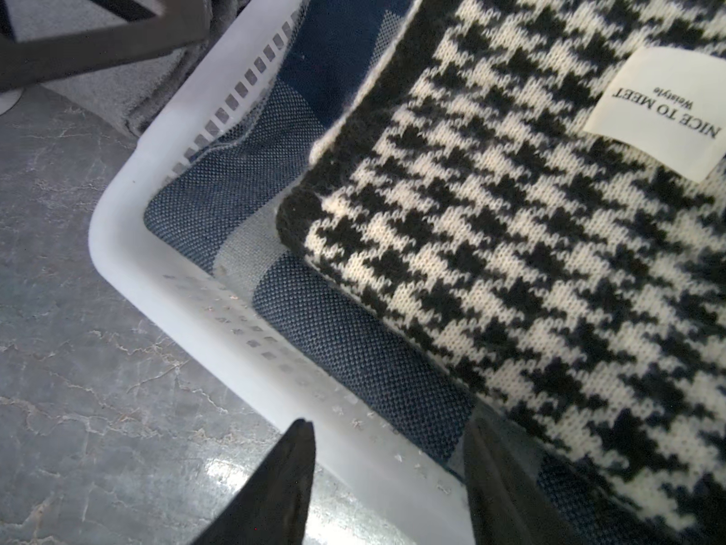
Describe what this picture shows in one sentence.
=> A white plastic basket on a grey marbled surface holds a black-and-cream knitted item with a sewn-on label, lying on top of a blue and grey woven cloth, with dark gripper fingers at the bottom edge.
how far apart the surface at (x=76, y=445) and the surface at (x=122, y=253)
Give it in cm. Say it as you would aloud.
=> Nineteen centimetres
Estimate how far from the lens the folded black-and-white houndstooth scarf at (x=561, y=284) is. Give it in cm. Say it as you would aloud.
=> Twelve centimetres
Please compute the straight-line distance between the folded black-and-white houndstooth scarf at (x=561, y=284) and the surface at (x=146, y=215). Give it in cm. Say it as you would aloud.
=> Twenty-one centimetres
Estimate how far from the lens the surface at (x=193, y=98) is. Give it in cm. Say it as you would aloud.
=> Seventeen centimetres
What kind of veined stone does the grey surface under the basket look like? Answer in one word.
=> Marble
